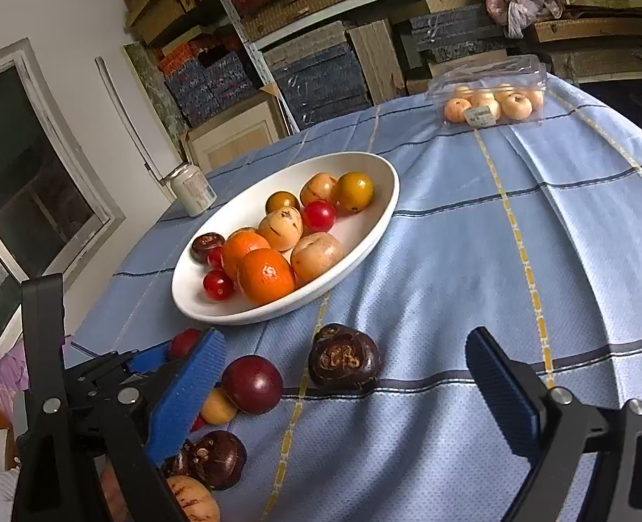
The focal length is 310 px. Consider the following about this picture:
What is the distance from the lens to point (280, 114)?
128.9 centimetres

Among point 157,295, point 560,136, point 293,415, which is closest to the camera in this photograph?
point 293,415

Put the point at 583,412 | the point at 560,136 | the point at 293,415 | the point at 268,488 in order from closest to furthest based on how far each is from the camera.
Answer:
1. the point at 583,412
2. the point at 268,488
3. the point at 293,415
4. the point at 560,136

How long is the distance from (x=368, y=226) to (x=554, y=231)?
16.1 cm

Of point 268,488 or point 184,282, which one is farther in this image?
point 184,282

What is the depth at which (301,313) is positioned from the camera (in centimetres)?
24.6

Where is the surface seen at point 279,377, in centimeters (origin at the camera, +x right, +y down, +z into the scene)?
(-2.8, 7.5, 19.0)

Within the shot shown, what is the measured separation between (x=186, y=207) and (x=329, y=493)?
52.6cm

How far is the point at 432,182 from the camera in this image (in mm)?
301

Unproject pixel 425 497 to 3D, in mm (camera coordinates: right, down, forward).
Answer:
(47, 115, 111)

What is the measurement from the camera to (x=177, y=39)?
4.167 feet

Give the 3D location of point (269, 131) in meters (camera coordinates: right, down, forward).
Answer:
(-0.246, -0.599, 1.342)

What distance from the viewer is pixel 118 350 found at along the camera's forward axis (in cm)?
33.6

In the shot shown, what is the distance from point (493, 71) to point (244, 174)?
1.645 feet

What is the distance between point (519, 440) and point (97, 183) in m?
1.66

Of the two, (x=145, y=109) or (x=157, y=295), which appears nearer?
(x=157, y=295)

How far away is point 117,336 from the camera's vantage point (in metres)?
0.36

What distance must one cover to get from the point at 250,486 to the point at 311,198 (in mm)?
256

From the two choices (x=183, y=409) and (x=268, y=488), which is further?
(x=268, y=488)

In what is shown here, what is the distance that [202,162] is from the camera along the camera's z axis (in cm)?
154.0

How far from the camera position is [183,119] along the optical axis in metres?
1.58

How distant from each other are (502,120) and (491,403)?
38.6 cm

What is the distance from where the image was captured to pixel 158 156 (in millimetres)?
1457
